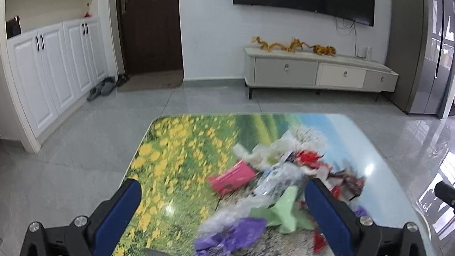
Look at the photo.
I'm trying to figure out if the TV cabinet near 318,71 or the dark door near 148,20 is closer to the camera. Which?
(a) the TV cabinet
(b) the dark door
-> a
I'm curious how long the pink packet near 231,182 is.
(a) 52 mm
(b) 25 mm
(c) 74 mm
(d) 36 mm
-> c
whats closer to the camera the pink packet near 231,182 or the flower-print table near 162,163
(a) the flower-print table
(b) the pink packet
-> b
